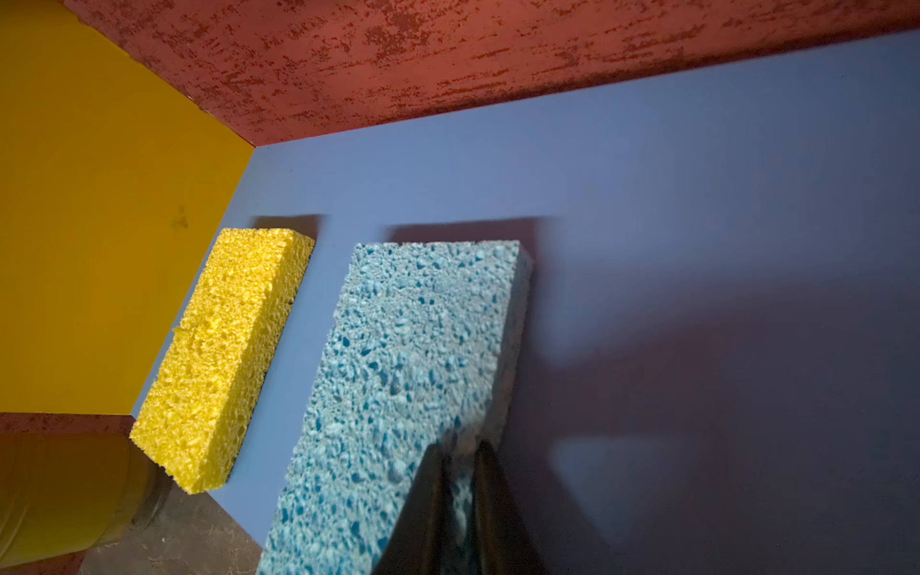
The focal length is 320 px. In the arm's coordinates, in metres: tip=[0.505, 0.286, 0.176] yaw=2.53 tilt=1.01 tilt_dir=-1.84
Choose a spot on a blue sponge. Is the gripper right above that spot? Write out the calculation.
Blue sponge: at (413, 349)
Spot straight below the gripper: (470, 462)
Error right in the picture ≈ -0.009 m
Error up in the picture ≈ 0.030 m
Picture right, in the arm's axes = (cos(yaw), sin(yaw)) = (cos(2.53), sin(2.53)) = (-0.819, 0.574)
Picture up, in the arm's axes = (-sin(yaw), cos(yaw)) = (-0.574, -0.819)
Move = error right × picture right + error up × picture up = -0.009 × (-0.819, 0.574) + 0.030 × (-0.574, -0.819) = (-0.010, -0.030) m
Target = tip + move = (0.505, 0.286) + (-0.010, -0.030) = (0.495, 0.256) m
Distance to move = √((-0.010)² + (-0.030)²) = 0.032 m
Lined up (within 0.02 m)? 0.032 ≥ 0.02, so no
